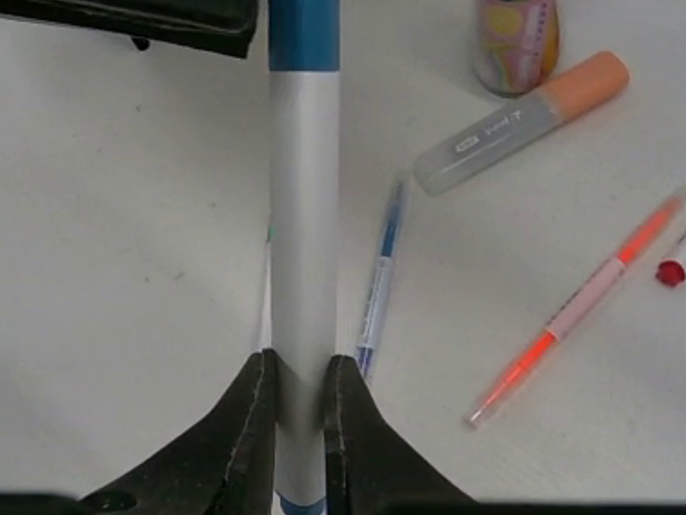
Work out how much farther pixel (13,248) lies from the camera than pixel (455,343) does.
3.2 inches
the depth at pixel (259,273)?
14.7 inches
Of pixel (17,310) and pixel (435,443), which has the smaller depth?
Pixel (435,443)
What's the distance to pixel (288,33) from the camera position?
4.8 inches
Give an estimate of the distance between pixel (259,273) and pixel (288,33).
10.2 inches
Guess how far pixel (450,417) is from the lens.
12.6 inches
